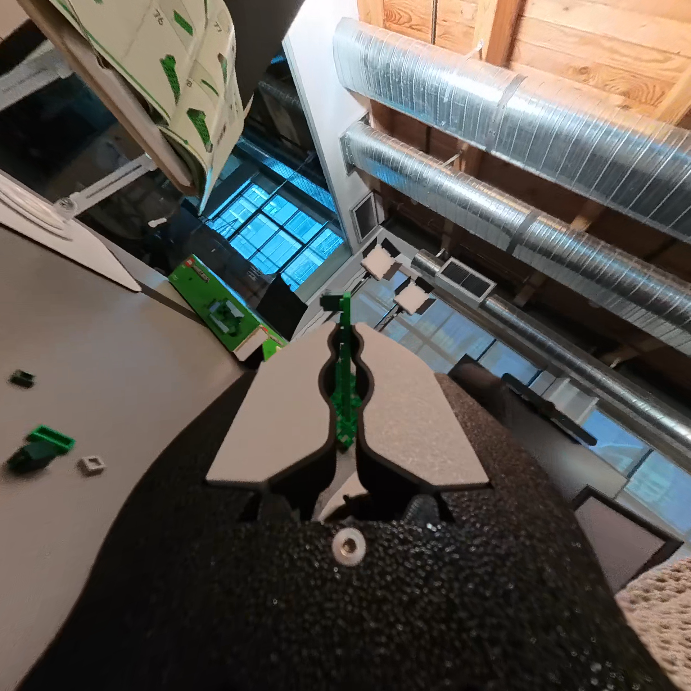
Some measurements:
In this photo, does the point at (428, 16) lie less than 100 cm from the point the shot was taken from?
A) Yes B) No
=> B
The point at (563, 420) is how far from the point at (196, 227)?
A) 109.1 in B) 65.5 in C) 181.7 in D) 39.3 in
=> C
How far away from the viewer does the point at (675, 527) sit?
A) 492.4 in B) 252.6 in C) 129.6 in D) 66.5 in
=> C
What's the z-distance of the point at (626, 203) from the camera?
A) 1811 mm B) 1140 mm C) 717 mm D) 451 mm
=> A
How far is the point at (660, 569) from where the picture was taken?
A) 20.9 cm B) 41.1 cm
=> A
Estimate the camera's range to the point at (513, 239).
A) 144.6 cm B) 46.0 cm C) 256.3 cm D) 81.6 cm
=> C
